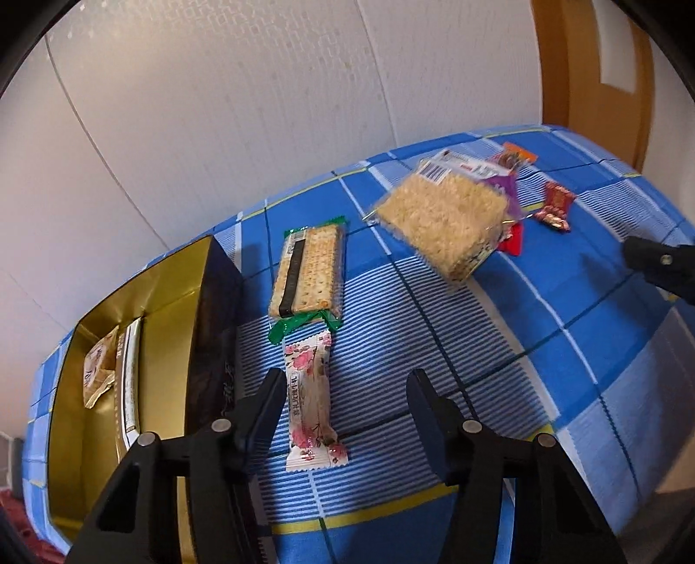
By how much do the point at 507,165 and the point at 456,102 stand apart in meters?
0.192

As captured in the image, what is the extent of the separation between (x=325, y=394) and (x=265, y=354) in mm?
60

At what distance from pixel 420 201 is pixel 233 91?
27.0 cm

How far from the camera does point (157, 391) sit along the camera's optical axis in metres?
0.185

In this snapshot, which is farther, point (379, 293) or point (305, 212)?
point (305, 212)

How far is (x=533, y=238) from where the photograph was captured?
17.2 centimetres

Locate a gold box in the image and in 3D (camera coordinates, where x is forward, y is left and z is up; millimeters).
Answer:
(165, 347), at (212, 173, -43)

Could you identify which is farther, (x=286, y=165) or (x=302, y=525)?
(x=286, y=165)

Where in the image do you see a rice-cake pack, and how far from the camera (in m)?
(443,217), 0.172 m

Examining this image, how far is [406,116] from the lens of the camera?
31.7 centimetres

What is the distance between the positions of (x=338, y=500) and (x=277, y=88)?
0.401 meters

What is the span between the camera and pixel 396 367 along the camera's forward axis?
0.482ft

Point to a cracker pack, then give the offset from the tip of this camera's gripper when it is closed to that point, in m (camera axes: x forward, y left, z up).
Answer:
(306, 271), offset (0.059, 0.028, 0.057)

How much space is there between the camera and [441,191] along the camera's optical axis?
0.179m

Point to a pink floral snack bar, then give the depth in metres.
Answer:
(309, 399), 0.136 metres

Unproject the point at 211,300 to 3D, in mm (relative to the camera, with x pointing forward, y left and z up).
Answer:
(166, 91, 2)

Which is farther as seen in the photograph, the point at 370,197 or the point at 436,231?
the point at 370,197

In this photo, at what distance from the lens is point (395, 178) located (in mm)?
264

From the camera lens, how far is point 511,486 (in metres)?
0.089

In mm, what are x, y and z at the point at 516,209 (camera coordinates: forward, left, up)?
(154, -122, 67)

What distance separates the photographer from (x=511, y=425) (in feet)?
0.355
